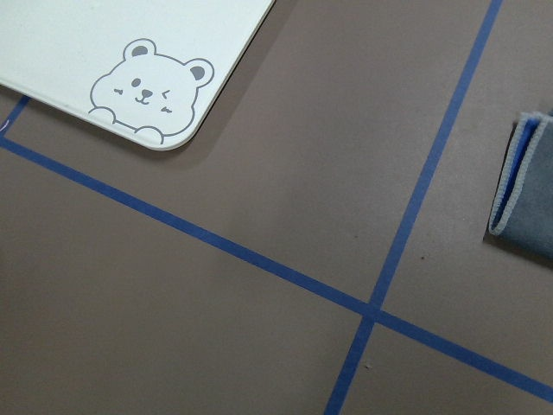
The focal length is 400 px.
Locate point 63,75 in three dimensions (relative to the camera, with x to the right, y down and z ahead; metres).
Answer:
(-0.220, -0.134, 0.410)

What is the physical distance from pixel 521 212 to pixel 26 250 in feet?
1.359

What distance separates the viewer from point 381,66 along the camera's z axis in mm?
381

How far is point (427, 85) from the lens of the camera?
0.369 m

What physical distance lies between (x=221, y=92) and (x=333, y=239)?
18.1cm

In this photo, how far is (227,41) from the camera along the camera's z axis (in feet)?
1.333

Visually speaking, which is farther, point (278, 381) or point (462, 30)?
point (462, 30)

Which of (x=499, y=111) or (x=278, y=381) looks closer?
(x=278, y=381)

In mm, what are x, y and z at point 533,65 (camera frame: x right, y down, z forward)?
(236, -130, 366)

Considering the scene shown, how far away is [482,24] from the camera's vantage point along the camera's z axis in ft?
1.266

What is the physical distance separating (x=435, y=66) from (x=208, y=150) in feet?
0.743

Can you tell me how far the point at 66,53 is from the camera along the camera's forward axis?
0.420m

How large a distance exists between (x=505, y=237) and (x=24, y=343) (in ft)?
1.288

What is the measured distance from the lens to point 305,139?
0.362 m

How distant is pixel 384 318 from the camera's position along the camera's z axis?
0.306 m

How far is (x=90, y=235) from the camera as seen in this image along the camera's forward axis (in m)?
0.351

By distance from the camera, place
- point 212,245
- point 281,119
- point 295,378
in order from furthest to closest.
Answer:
point 281,119 → point 212,245 → point 295,378

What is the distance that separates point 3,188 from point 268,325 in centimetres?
28.1

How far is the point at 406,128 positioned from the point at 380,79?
0.057 m

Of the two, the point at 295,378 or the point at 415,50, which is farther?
the point at 415,50

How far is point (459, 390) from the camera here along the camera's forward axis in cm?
28.6

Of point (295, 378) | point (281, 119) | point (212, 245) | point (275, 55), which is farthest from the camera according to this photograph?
point (275, 55)

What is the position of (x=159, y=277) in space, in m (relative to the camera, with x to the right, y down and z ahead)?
(-0.098, 0.059, 0.333)
